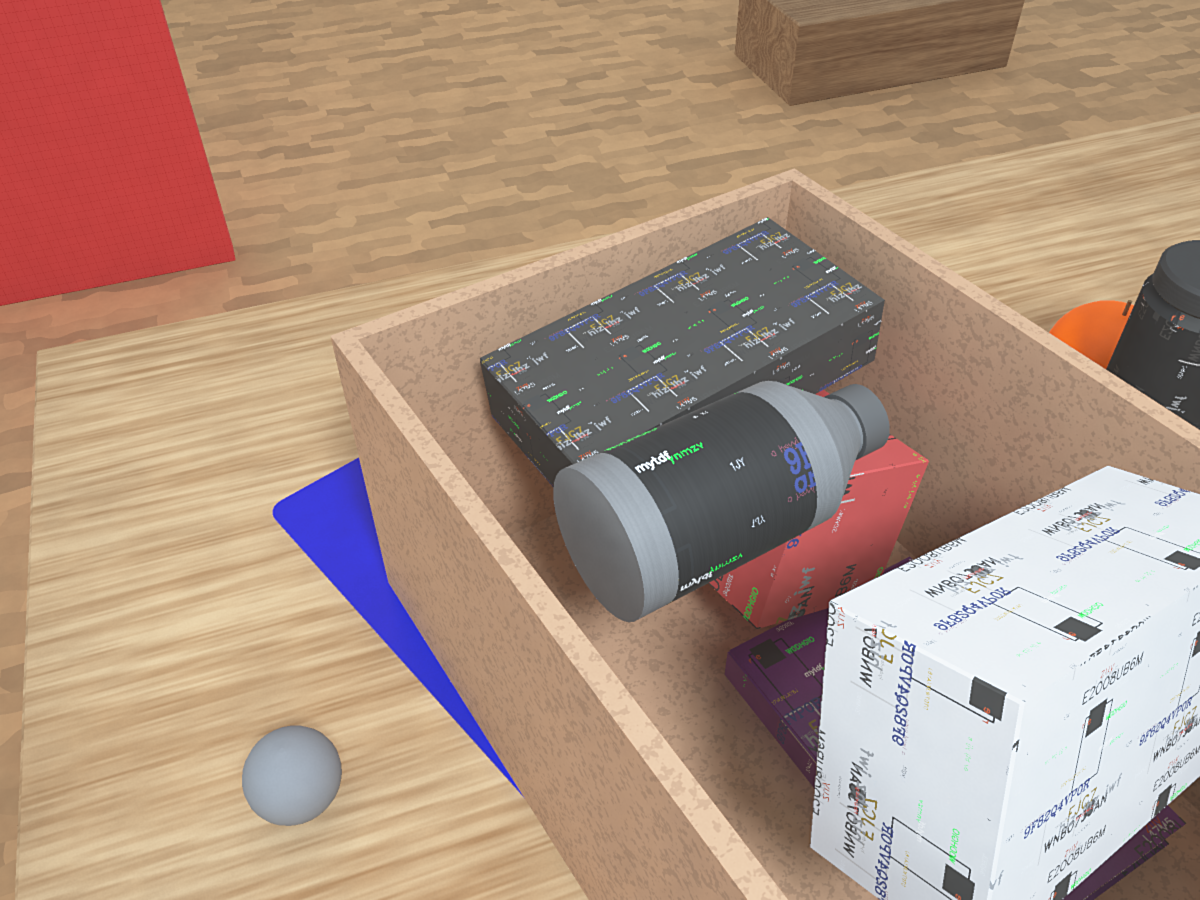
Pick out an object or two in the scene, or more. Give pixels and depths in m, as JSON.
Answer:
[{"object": "bottle", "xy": [711, 490], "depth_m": 0.374}, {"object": "ball", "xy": [291, 775], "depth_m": 0.444}]

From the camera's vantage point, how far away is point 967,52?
111.52 inches

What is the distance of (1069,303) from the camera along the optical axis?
29.40 inches

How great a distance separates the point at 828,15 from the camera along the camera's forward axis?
2.64 m

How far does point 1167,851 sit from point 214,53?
3182 mm

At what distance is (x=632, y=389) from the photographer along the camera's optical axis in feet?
1.49

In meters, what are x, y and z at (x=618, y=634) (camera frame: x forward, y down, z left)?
(0.537, 0.095, -0.010)

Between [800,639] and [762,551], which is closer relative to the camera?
[762,551]

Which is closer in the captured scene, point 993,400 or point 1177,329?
point 993,400

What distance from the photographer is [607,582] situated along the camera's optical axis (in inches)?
15.48

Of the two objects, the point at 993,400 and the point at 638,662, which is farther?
the point at 638,662

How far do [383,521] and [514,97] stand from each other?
98.18 inches

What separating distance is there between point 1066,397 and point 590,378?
0.667 ft

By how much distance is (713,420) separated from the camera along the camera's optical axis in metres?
0.39

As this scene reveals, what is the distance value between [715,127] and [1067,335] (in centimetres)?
217.3

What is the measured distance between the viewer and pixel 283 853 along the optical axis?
46.0 centimetres

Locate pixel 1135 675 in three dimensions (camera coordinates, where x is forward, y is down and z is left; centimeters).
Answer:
(29.6, 6.4, -15.3)

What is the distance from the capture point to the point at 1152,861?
0.45m
